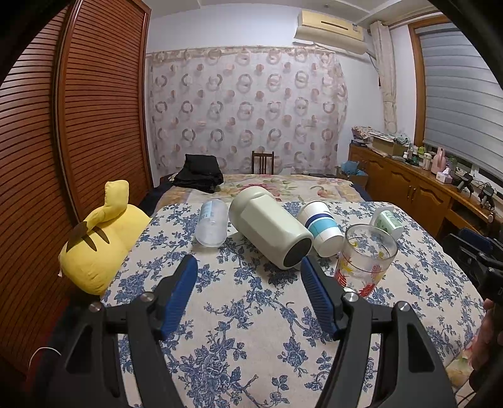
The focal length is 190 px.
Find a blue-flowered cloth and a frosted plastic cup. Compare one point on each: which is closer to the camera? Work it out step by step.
Blue-flowered cloth: pixel (245, 314), depth: about 21.3 cm
Frosted plastic cup: pixel (212, 221), depth: about 31.2 cm
Depths: 21.3 < 31.2
Closer: blue-flowered cloth
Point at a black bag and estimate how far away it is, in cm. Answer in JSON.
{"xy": [200, 174], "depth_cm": 124.5}
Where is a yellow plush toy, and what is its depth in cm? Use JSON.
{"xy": [101, 242], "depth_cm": 45.9}
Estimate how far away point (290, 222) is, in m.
0.271
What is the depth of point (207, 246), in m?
0.326
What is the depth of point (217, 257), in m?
0.307
